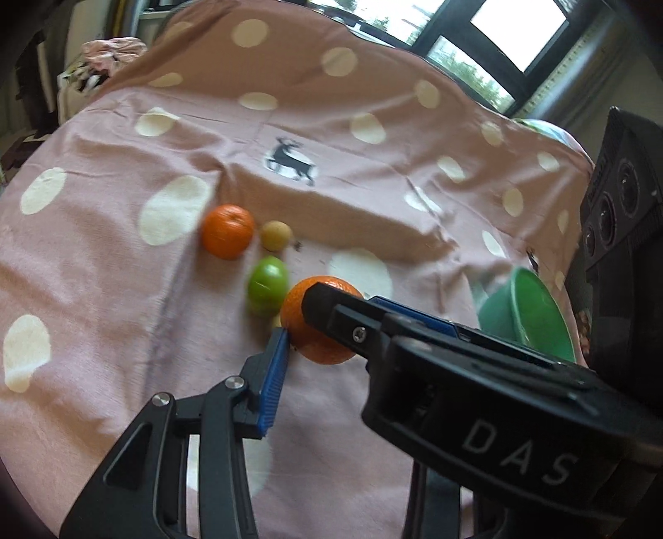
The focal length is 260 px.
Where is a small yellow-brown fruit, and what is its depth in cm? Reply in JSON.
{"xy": [274, 235], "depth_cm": 20.8}
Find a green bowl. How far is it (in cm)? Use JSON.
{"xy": [534, 315], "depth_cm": 29.4}
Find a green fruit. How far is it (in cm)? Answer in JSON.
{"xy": [268, 283], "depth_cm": 16.7}
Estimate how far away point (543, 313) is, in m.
0.28
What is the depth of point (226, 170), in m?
0.20
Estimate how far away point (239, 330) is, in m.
0.17
